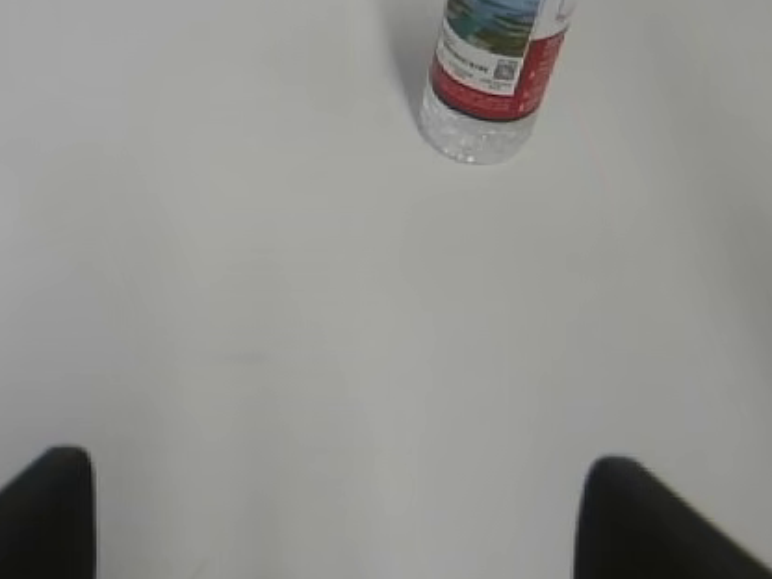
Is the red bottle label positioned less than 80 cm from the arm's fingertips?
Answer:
Yes
